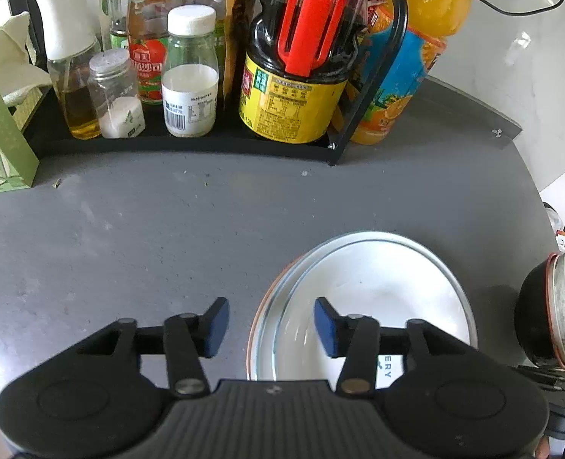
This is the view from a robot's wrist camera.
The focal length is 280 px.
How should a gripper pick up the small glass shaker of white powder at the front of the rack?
Grip it gently around its sides and keep it upright so that the powder doesn't spill.
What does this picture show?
A robot gripper is poised above a stack of round white dishes on a grey surface, with a dark rack of bottles and jars behind.
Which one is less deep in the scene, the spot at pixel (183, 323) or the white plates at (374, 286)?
the spot at pixel (183, 323)
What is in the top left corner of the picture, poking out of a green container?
White tissue-like paper
